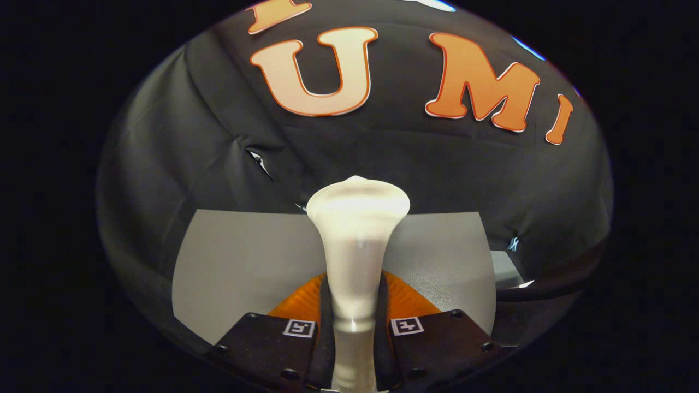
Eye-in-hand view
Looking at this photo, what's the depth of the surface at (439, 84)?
Its depth is about 0.336 m.
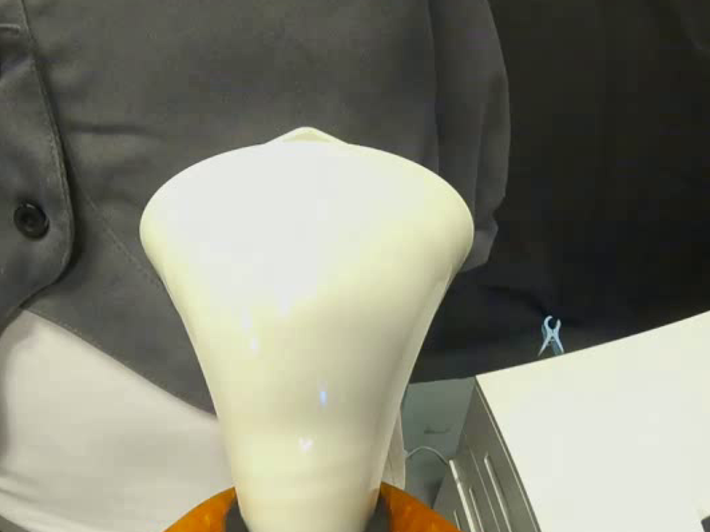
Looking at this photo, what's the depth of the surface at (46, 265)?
Its depth is about 0.154 m.
